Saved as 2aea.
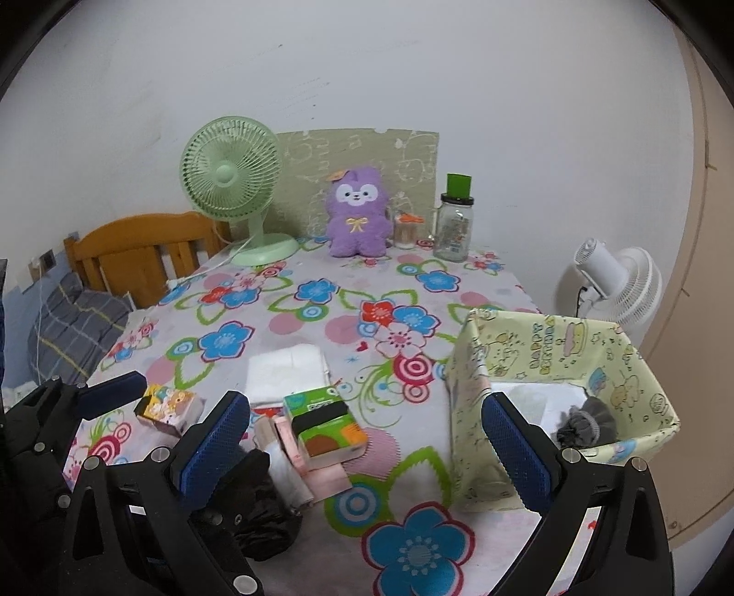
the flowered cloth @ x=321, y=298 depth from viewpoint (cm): 45.5
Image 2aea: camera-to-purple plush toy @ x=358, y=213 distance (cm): 56.9
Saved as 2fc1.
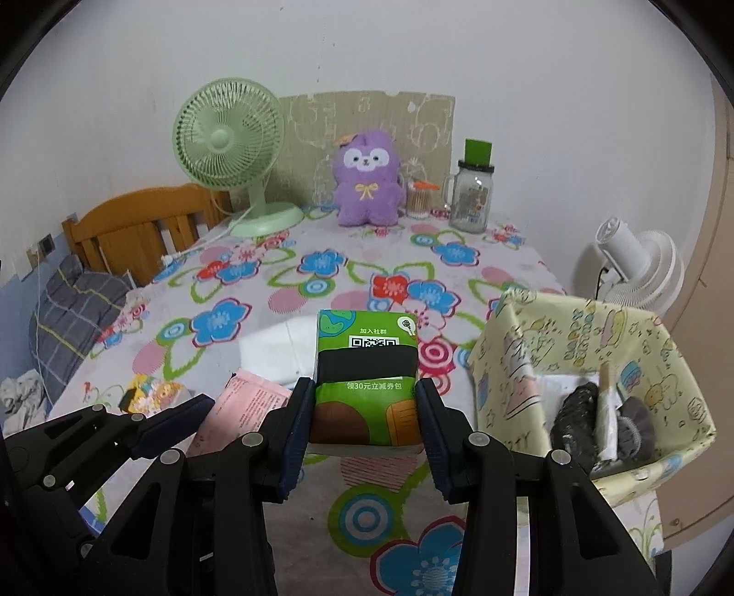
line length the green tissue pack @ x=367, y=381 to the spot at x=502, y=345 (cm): 10.9
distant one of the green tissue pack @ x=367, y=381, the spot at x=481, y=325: spot at x=481, y=325
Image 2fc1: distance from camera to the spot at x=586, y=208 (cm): 55.9
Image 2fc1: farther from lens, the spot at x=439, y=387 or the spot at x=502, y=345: spot at x=439, y=387
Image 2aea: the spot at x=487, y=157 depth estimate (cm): 57.7
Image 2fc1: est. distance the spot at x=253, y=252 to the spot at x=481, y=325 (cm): 39.0
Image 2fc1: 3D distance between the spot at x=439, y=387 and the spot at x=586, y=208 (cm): 71.9
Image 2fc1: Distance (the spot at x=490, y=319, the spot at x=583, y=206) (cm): 67.9
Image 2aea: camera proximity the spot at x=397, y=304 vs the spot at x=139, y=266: spot at x=397, y=304
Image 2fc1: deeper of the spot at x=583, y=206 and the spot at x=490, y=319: spot at x=583, y=206
